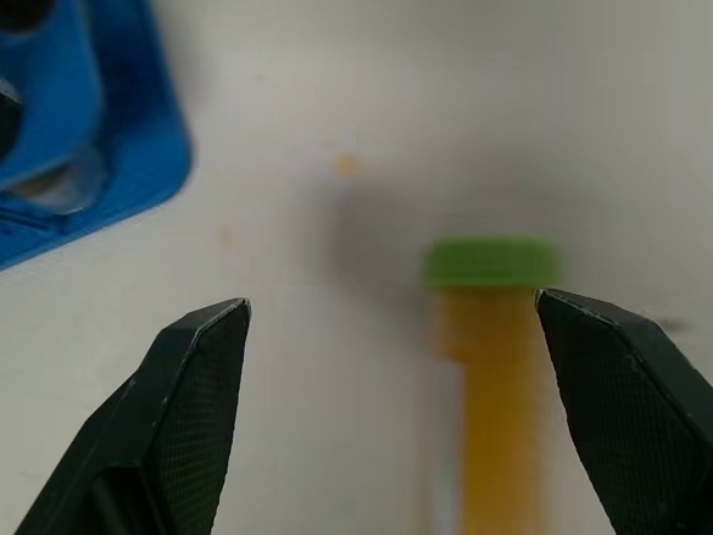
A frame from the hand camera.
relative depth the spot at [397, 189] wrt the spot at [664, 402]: 8 centimeters.
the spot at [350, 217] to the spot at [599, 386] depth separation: 6 centimeters.
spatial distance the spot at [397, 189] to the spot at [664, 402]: 9 centimeters.
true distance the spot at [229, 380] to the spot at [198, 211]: 8 centimeters.
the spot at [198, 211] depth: 15 centimeters.
